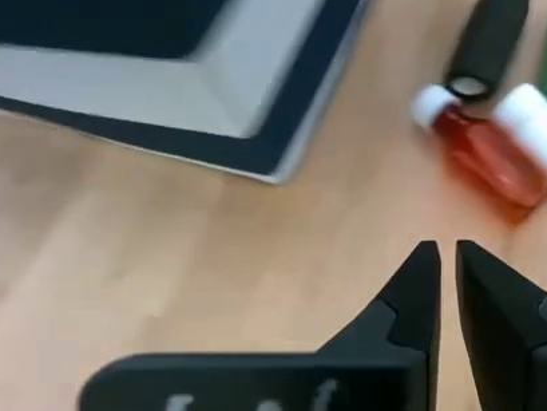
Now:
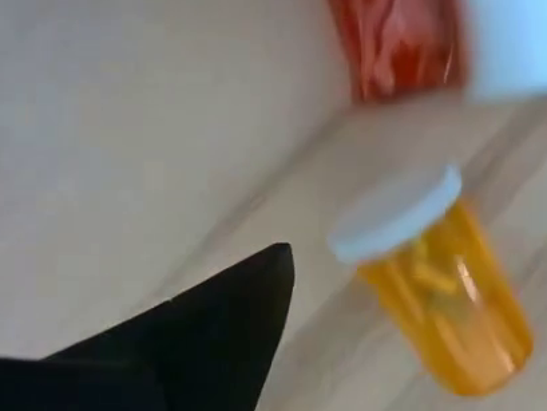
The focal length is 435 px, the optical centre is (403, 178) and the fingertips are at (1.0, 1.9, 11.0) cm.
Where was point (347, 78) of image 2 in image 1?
[497, 221]
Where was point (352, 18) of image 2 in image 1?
[487, 183]
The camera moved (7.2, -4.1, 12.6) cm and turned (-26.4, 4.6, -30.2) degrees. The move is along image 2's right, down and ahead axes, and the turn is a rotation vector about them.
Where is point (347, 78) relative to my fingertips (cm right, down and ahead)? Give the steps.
In image 1: (497, 221)
Lens distortion: small
With the camera's turn undone = (497, 221) rotated by (26.4, -4.6, 30.2) degrees = (483, 59)
Parallax in x = 483 - 347 = 136 px
Pixels from centre = 483 - 403 = 80 px
Depth = (focal length × move right - pixels from centre × move ahead) / parallax = (435 × 7.2 - 80 × 12.6) / 136 = (3132 - 1008) / 136 = 2124 / 136 = 15.6 cm
Right of the camera = (x - centre x) × depth / focal length = (347 - 403) × 15.6 / 435 = -2.0 cm
Down from the camera = (y - centre y) × depth / focal length = (78 - 178) × 15.6 / 435 = -3.6 cm
Offset = (right, down, depth) - fingertips = (-2.0, -3.6, 15.6) - (1.0, 1.9, 11.0) = (-3.0, -5.5, 4.6) cm
Between the fingers? no
